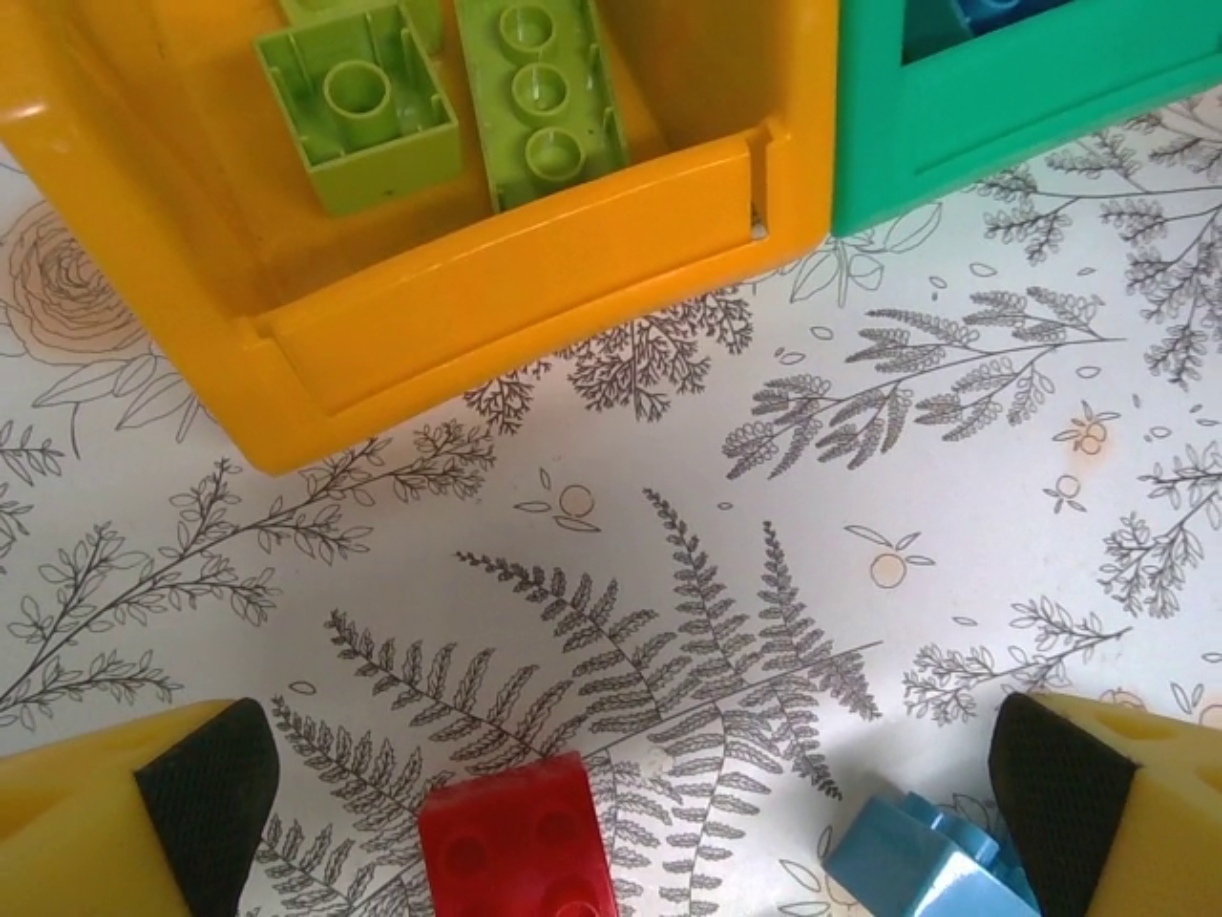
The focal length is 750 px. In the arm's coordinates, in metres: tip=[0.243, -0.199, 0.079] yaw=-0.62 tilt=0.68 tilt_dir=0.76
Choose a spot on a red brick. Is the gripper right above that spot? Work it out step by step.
Red brick: pixel (518, 841)
Spot straight below the gripper: (584, 688)
Error right in the picture ≈ -0.013 m
Error up in the picture ≈ -0.024 m
Picture right, in the arm's axes = (cos(yaw), sin(yaw)) = (cos(-0.62), sin(-0.62)) = (0.814, -0.581)
Picture up, in the arm's axes = (-sin(yaw), cos(yaw)) = (0.581, 0.814)
Move = error right × picture right + error up × picture up = -0.013 × (0.814, -0.581) + (-0.024) × (0.581, 0.814) = (-0.025, -0.012) m
New position = tip + move = (0.243, -0.199) + (-0.025, -0.012) = (0.218, -0.211) m
Distance to move = √((-0.025)² + (-0.012)²) = 0.028 m
Lined up (within 0.02 m)? 0.028 ≥ 0.02, so no
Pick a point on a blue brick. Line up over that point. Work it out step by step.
Blue brick: pixel (927, 862)
Spot straight below the gripper: (584, 688)
Error right in the picture ≈ 0.060 m
Error up in the picture ≈ -0.030 m
Picture right, in the arm's axes = (cos(yaw), sin(yaw)) = (cos(-0.62), sin(-0.62)) = (0.814, -0.581)
Picture up, in the arm's axes = (-sin(yaw), cos(yaw)) = (0.581, 0.814)
Move = error right × picture right + error up × picture up = 0.060 × (0.814, -0.581) + (-0.030) × (0.581, 0.814) = (0.031, -0.059) m
New position = tip + move = (0.243, -0.199) + (0.031, -0.059) = (0.274, -0.258) m
Distance to move = √(0.031² + (-0.059)²) = 0.067 m
Already lined up (within 0.02 m)? 0.067 ≥ 0.02, so no
